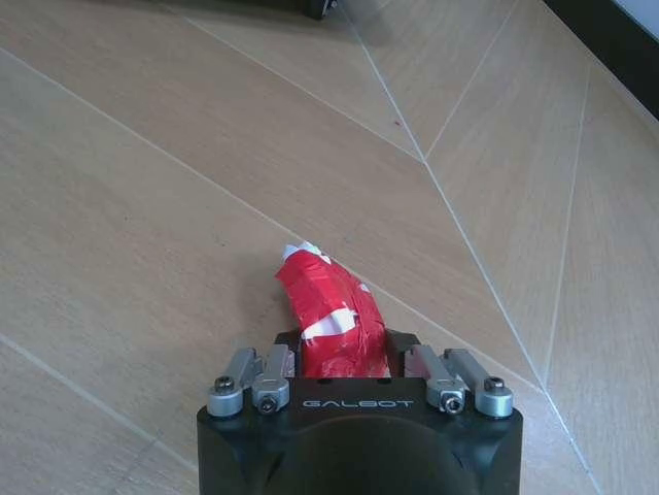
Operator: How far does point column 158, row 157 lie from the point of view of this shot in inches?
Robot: Approximately 10.2in.
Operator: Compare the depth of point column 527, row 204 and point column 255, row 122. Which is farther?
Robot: Point column 527, row 204.
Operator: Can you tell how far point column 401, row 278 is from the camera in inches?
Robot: The depth is 10.6in.
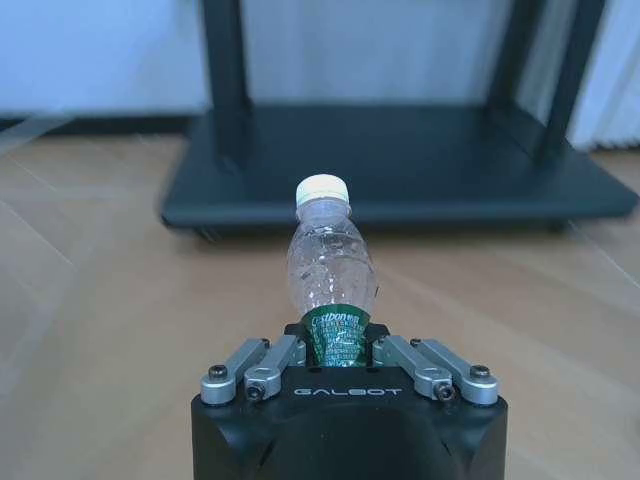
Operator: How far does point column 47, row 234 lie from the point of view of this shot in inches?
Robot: Approximately 21.3in.
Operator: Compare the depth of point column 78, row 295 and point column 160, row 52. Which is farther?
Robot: Point column 160, row 52.
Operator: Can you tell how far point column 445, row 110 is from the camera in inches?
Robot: The depth is 28.6in.
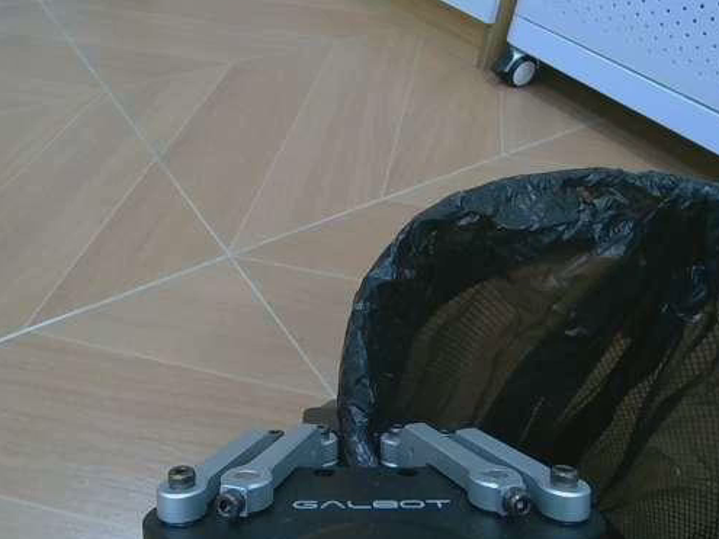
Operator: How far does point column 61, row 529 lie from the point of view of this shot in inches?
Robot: Approximately 14.3in.
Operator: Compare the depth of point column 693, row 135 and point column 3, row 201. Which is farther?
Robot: Point column 693, row 135.
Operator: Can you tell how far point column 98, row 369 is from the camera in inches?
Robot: The depth is 18.1in.
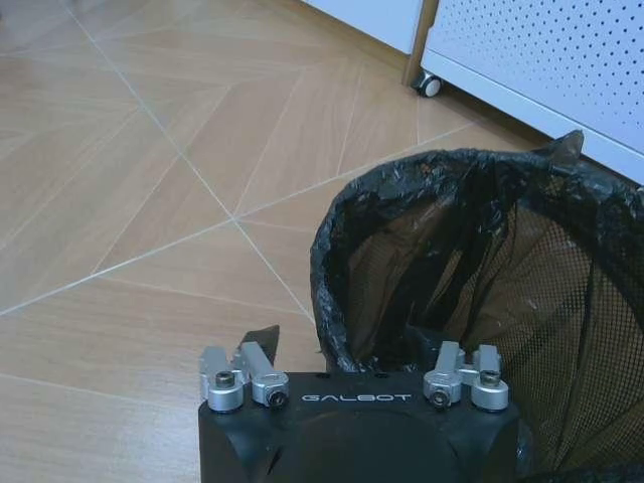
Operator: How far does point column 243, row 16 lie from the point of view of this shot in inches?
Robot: Approximately 47.4in.
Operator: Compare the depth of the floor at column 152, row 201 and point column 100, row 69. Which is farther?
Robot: Point column 100, row 69.
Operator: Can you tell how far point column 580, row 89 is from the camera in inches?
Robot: The depth is 25.1in.
